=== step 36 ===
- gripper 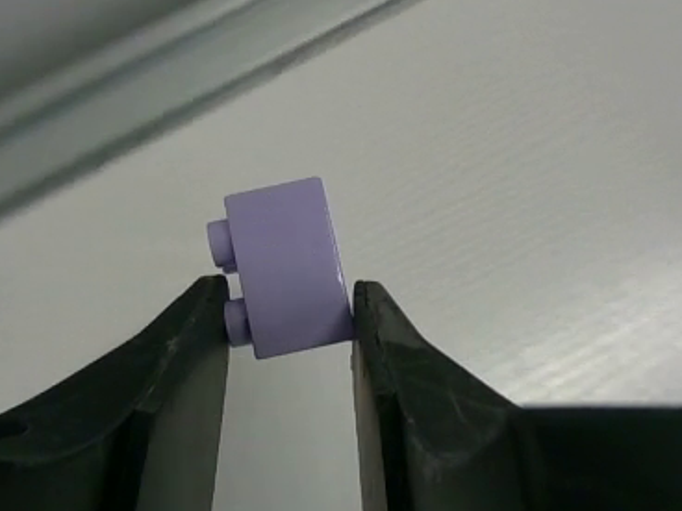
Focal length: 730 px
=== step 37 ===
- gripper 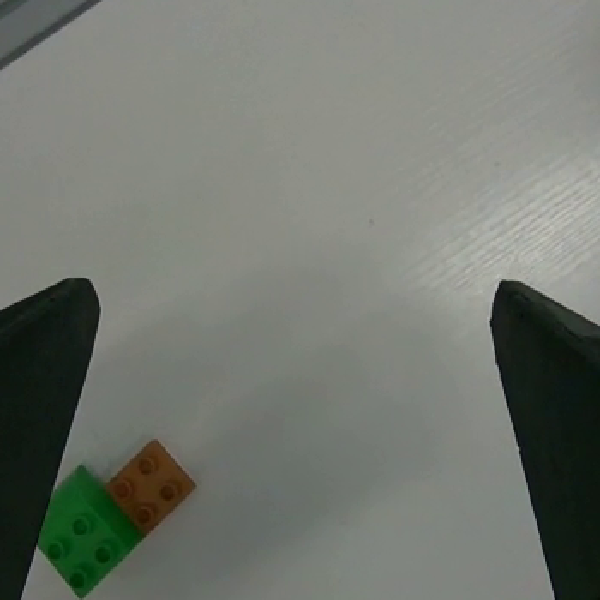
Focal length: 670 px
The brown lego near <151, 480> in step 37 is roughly 0.033 metres across.
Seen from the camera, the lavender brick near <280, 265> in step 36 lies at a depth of 0.131 metres.
